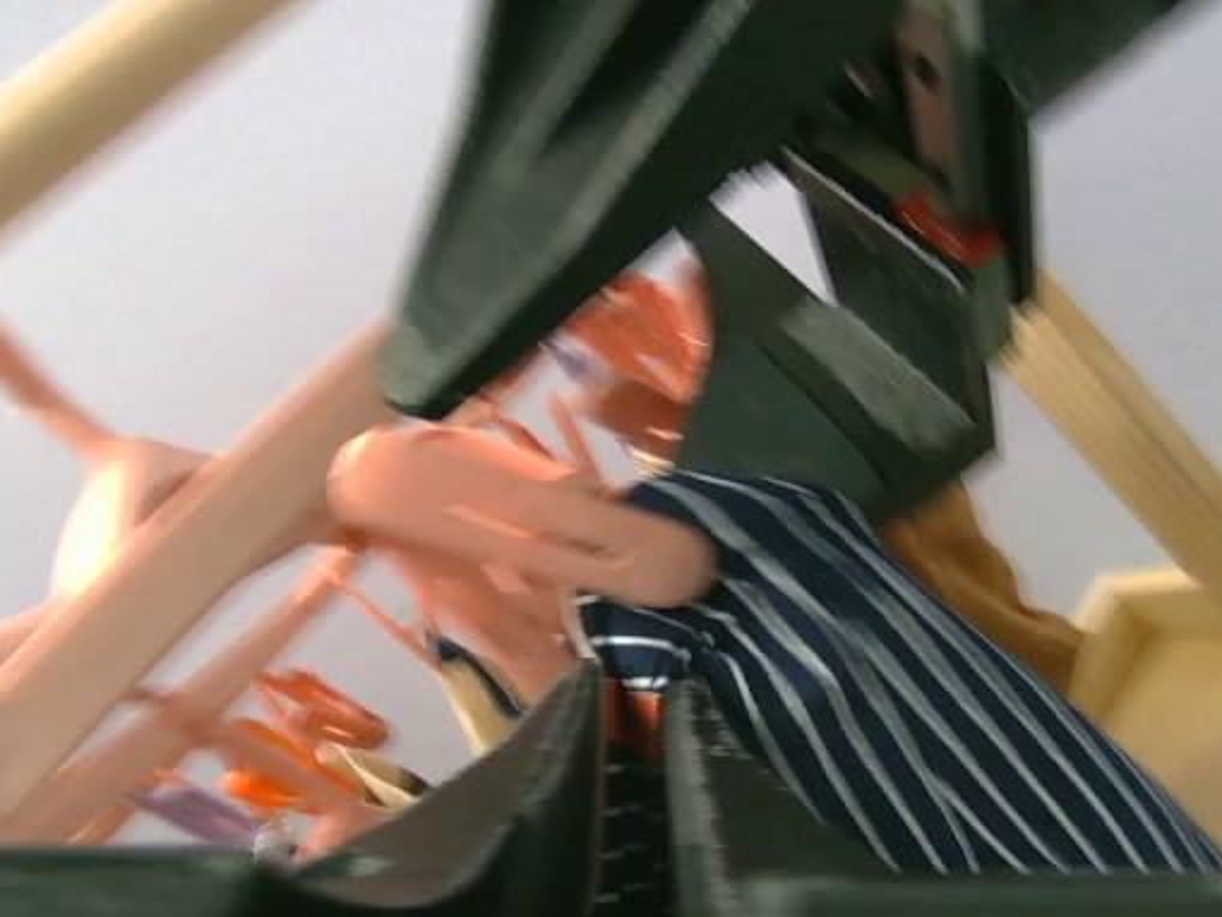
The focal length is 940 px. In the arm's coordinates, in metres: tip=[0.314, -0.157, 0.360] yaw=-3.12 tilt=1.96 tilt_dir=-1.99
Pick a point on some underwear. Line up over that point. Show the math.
Underwear: pixel (865, 697)
Going straight down, the gripper lands at: (631, 693)
Gap right in the picture ≈ 0.023 m
Gap up in the picture ≈ 0.012 m
Picture right, in the arm's axes = (cos(yaw), sin(yaw)) = (cos(-3.12), sin(-3.12)) = (-1.000, -0.022)
Picture up, in the arm's axes = (-sin(yaw), cos(yaw)) = (0.022, -1.000)
Move = gap right × picture right + gap up × picture up = 0.023 × (-1.000, -0.022) + 0.012 × (0.022, -1.000) = (-0.023, -0.013) m
New position = tip + move = (0.314, -0.157) + (-0.023, -0.013) = (0.291, -0.170) m
Length of the move = √((-0.023)² + (-0.013)²) = 0.026 m
Lined up already (within 0.02 m)? 0.026 ≥ 0.02, so no
